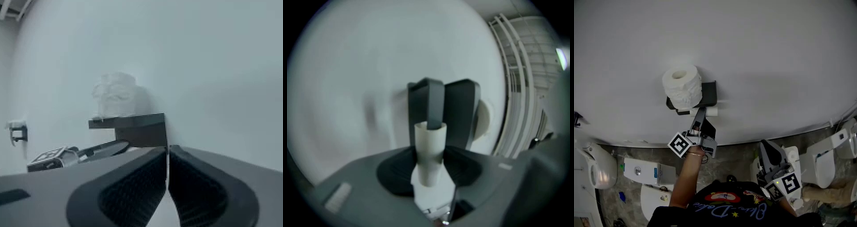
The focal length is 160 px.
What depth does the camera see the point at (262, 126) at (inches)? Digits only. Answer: 10.0
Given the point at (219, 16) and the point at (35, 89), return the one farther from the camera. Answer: point at (35, 89)
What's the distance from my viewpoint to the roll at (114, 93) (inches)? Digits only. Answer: 13.7
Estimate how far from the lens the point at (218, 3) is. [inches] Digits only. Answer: 10.7
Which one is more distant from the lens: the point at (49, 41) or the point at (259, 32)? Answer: point at (49, 41)
